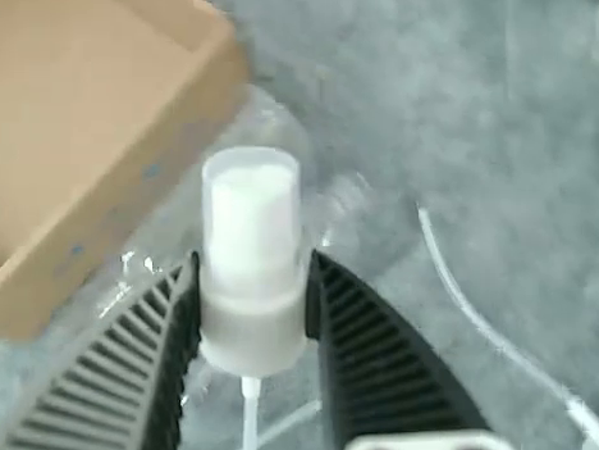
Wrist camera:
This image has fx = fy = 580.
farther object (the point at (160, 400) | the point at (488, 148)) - the point at (488, 148)
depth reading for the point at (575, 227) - 249 millimetres
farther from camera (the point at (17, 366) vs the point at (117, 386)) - the point at (17, 366)
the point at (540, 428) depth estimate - 227 millimetres
